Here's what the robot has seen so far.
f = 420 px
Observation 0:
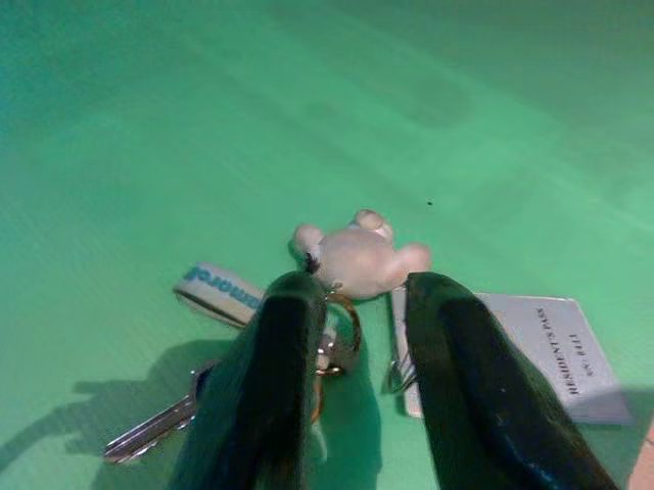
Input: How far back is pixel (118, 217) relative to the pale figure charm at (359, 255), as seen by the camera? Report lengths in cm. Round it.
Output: ~3 cm.
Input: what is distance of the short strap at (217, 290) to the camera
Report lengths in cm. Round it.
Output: ~15 cm.
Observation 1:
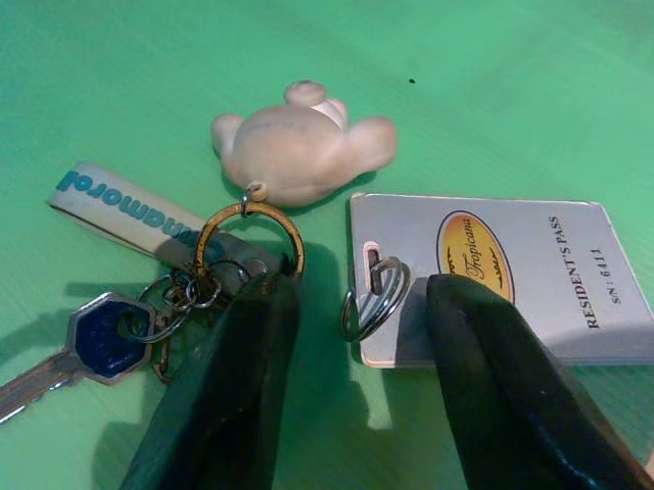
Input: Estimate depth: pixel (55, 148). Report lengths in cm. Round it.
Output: ~13 cm.
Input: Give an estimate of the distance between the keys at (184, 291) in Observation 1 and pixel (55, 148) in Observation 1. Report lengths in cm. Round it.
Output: ~7 cm.
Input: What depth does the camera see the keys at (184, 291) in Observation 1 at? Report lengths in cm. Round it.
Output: ~11 cm.
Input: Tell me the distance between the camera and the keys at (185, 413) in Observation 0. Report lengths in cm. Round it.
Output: ~13 cm.
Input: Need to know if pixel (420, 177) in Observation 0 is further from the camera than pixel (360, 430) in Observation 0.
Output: Yes.
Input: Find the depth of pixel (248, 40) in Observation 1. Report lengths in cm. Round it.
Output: ~17 cm.
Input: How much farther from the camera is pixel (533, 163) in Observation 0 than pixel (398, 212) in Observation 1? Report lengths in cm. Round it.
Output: 10 cm.
